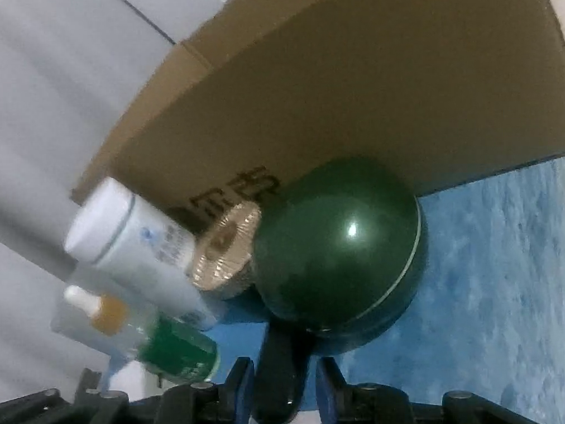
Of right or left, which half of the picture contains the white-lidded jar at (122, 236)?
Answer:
Left
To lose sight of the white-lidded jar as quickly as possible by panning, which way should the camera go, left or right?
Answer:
Right
